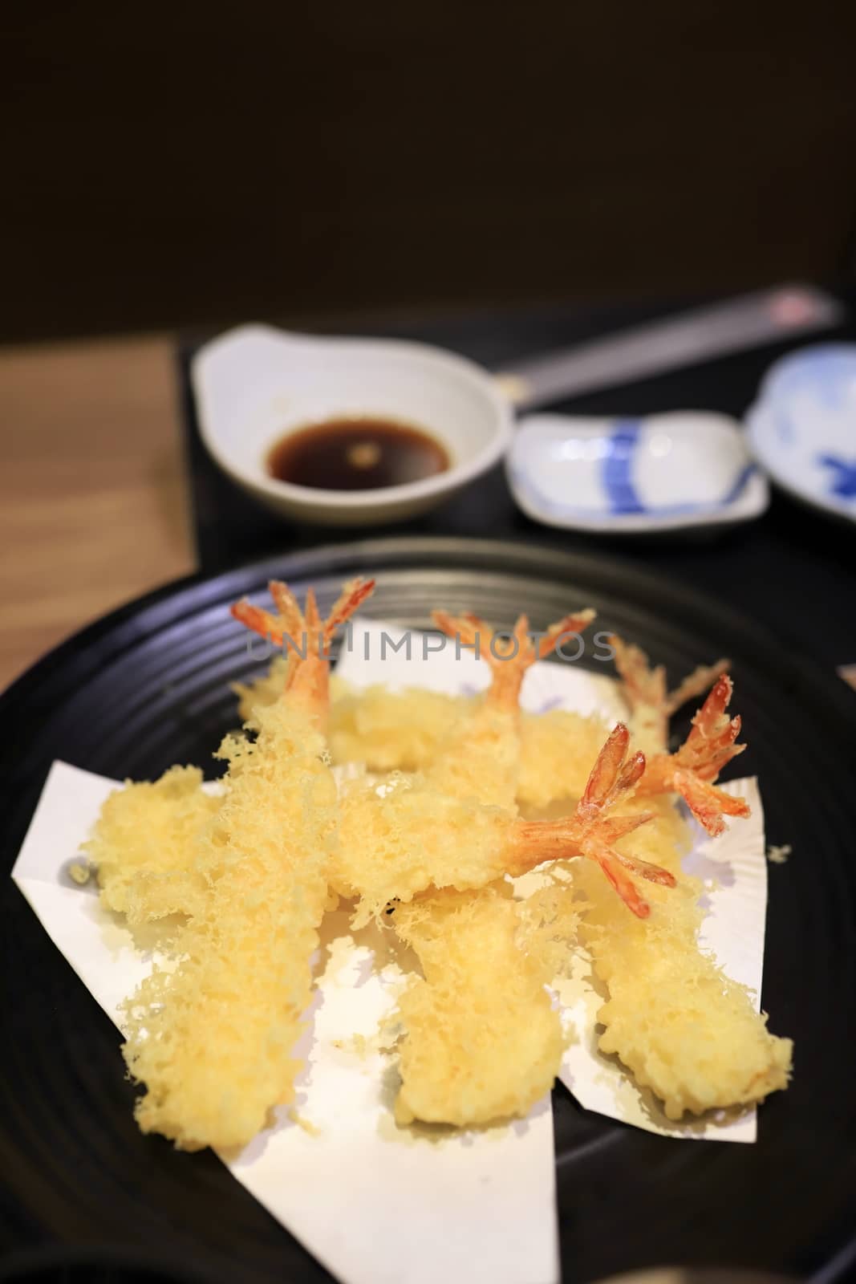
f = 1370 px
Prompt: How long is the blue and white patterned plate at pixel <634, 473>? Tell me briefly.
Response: I make the blue and white patterned plate at pixel <634, 473> about 9.5 centimetres.

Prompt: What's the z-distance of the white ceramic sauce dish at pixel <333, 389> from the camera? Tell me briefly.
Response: About 52.4 centimetres from the camera.

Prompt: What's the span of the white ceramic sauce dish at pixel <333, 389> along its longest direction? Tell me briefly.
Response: That's around 11.6 centimetres.

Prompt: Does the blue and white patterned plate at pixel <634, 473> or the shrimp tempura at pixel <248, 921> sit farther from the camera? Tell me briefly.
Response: The farther one is the blue and white patterned plate.

